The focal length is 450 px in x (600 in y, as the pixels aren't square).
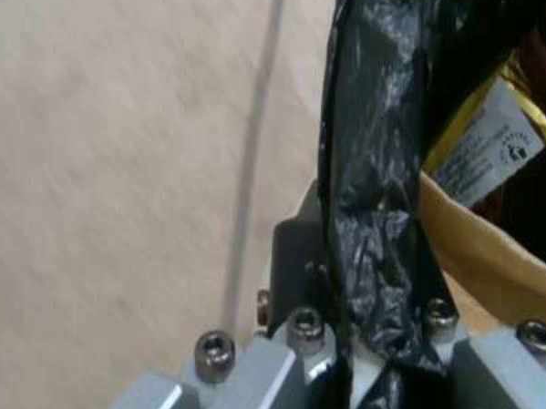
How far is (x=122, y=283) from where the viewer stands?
46.5 centimetres

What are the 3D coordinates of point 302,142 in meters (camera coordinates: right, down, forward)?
(0.035, -0.056, 0.547)

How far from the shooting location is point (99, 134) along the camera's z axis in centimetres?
53.9

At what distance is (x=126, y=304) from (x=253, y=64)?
28.6cm

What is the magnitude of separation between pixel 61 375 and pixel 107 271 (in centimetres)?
8.8

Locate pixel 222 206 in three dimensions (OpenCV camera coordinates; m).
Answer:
(-0.057, 0.002, 0.505)

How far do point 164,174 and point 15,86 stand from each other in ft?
0.73

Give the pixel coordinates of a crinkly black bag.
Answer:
(375,160)

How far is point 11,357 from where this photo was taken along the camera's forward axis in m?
0.43

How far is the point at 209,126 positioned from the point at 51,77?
21.1 centimetres

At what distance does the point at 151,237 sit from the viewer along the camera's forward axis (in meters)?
0.49

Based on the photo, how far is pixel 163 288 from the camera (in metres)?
0.47

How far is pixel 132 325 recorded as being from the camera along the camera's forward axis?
44.8cm

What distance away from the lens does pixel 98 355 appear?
434 mm

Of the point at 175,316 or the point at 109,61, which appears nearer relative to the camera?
the point at 175,316

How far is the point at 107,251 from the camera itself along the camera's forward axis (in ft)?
1.57

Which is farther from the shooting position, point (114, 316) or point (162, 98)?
point (162, 98)
